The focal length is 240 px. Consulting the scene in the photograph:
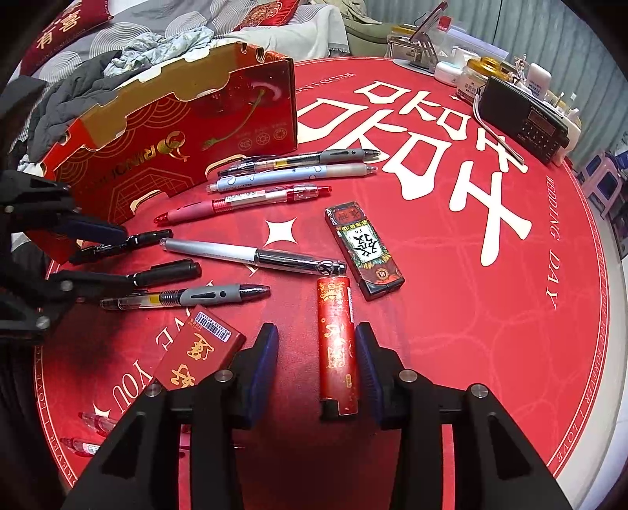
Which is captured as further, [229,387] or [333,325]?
[333,325]

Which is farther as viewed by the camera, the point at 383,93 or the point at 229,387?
the point at 383,93

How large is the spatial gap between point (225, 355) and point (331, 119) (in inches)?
9.97

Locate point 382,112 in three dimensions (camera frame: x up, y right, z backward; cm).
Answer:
(19.3, 8.2, -24.8)

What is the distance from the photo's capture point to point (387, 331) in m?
0.126

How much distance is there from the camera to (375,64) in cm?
39.1

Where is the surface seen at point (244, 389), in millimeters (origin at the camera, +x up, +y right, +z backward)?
(-41, -25, -73)

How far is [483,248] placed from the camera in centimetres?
15.3

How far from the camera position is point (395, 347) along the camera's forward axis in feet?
0.401

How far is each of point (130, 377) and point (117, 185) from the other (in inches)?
5.77

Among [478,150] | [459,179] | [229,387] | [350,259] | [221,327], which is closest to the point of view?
[229,387]

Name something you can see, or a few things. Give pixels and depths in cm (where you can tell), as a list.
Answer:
- patterned box [363, 249]: 13.9 cm
- black radio [526, 120]
- narrow red box [336, 345]: 11.3 cm

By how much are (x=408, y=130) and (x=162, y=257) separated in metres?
0.274

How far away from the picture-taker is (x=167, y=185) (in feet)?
0.552

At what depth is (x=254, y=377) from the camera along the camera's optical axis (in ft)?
0.257

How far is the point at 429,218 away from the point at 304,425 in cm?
16.0

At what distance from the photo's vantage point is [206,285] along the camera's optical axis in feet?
0.459

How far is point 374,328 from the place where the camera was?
0.127 meters
